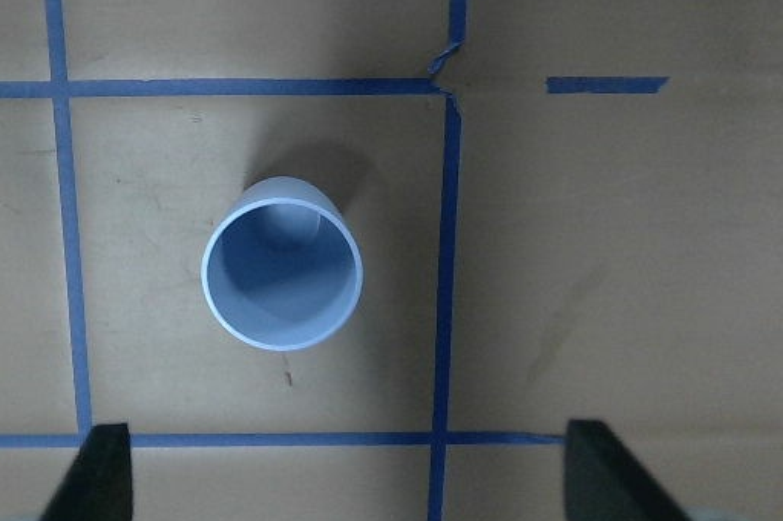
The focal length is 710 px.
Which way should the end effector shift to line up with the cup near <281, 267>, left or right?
Left

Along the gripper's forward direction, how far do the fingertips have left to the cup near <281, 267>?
273 millimeters

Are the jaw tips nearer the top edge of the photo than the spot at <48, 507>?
Yes

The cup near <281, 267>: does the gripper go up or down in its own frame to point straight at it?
Down

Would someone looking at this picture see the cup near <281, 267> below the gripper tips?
No

